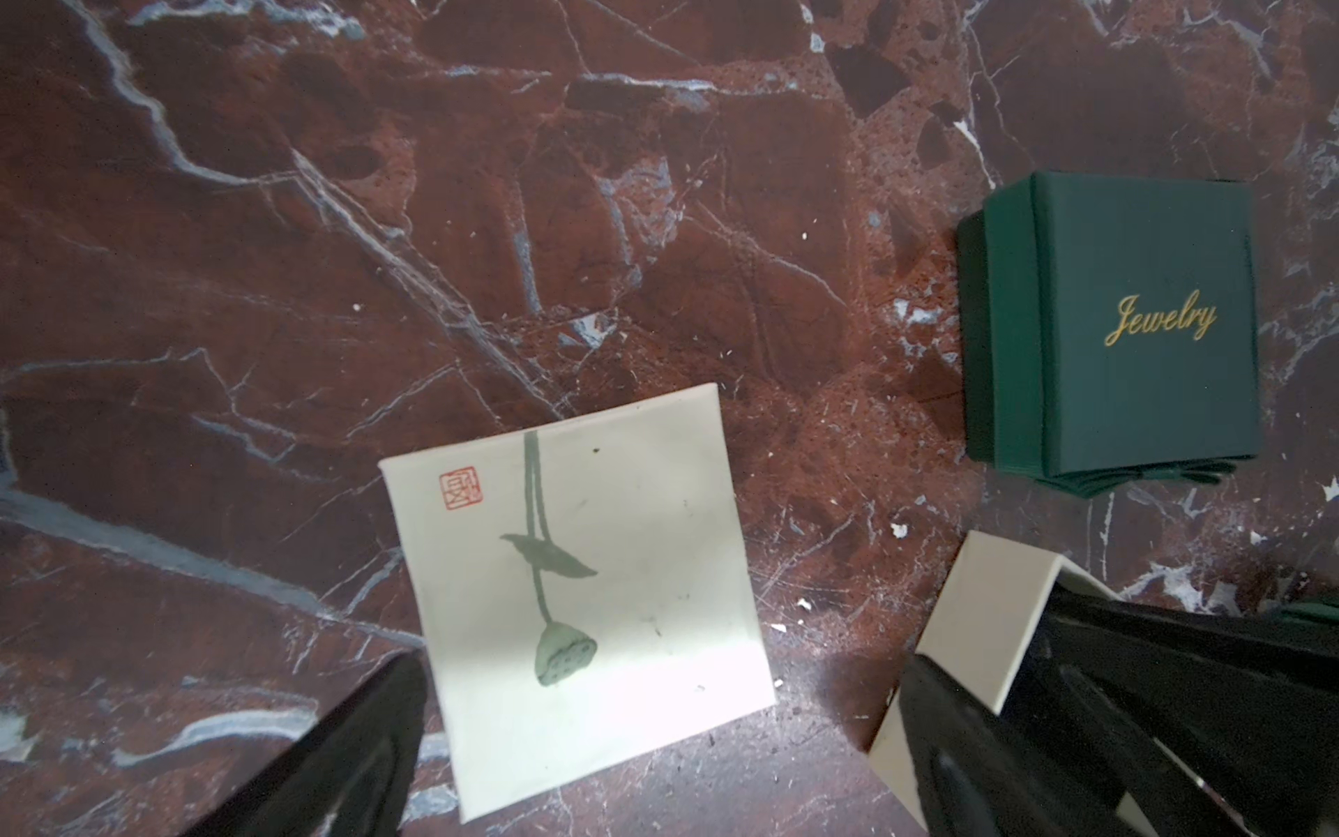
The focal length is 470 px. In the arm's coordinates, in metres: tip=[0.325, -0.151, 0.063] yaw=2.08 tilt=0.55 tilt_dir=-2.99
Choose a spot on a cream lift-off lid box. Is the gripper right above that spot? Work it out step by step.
Cream lift-off lid box: at (574, 538)
Going straight down, the gripper lands at: (642, 623)
Offset right in the image ≈ -0.018 m
Offset up in the image ≈ 0.021 m
Image right, in the arm's axes = (cos(yaw), sin(yaw)) = (cos(2.08), sin(2.08)) = (-0.487, 0.873)
Image up, in the arm's axes = (-sin(yaw), cos(yaw)) = (-0.873, -0.487)
Move = offset right × image right + offset up × image up = -0.018 × (-0.487, 0.873) + 0.021 × (-0.873, -0.487) = (-0.010, -0.026) m
Goal = tip + move = (0.325, -0.151) + (-0.010, -0.026) = (0.315, -0.177) m
Length of the move = √((-0.010)² + (-0.026)²) = 0.028 m
Lined up (within 0.02 m)? 0.028 ≥ 0.02, so no
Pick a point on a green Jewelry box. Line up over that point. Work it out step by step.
Green Jewelry box: at (1104, 268)
Going straight down, the gripper lands at: (642, 623)
Offset right in the image ≈ 0.136 m
Offset up in the image ≈ 0.094 m
Image right, in the arm's axes = (cos(yaw), sin(yaw)) = (cos(2.08), sin(2.08)) = (-0.487, 0.873)
Image up, in the arm's axes = (-sin(yaw), cos(yaw)) = (-0.873, -0.487)
Move = offset right × image right + offset up × image up = 0.136 × (-0.487, 0.873) + 0.094 × (-0.873, -0.487) = (-0.148, 0.073) m
Goal = tip + move = (0.325, -0.151) + (-0.148, 0.073) = (0.177, -0.078) m
Length of the move = √((-0.148)² + 0.073²) = 0.165 m
Lined up already (within 0.02 m)? 0.165 ≥ 0.02, so no
